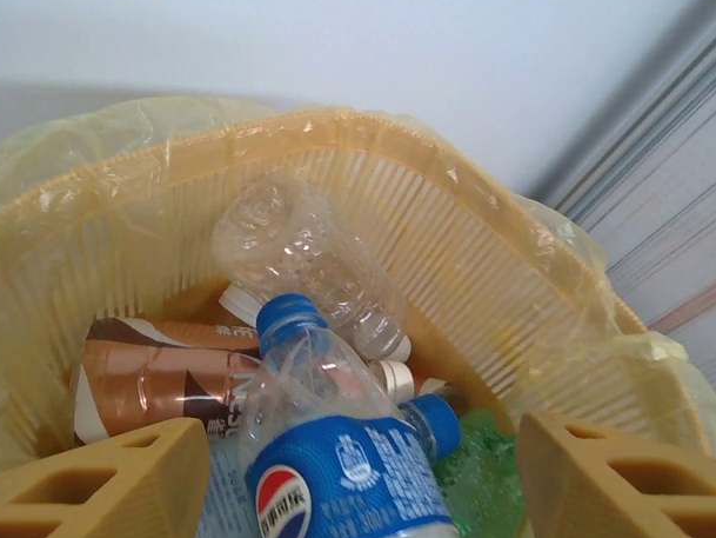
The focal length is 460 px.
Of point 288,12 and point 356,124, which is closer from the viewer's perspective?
point 356,124

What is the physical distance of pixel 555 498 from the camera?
75 mm

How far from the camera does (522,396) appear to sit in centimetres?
27.2

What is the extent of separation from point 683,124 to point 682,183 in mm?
84

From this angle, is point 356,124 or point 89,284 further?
point 356,124

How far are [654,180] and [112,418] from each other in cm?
78.3

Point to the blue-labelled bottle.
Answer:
(348, 482)

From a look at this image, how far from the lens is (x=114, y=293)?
0.668 ft

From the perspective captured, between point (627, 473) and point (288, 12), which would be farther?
point (288, 12)

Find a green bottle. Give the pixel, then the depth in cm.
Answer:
(483, 482), 22.6 cm

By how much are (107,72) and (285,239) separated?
0.279 m

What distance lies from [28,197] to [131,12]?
0.900ft

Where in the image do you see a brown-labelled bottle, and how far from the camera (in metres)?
(160,382), 0.192 metres

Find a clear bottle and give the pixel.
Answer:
(307, 264)

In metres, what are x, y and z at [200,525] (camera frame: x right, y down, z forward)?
(-0.055, 0.090, 0.160)

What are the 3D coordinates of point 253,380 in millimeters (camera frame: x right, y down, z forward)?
(-43, 45, 186)

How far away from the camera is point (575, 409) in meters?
0.244

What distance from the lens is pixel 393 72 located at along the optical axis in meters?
0.499

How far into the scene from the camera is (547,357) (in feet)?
0.824

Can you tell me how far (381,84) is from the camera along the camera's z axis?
0.506 meters

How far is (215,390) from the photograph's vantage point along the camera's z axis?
0.199m
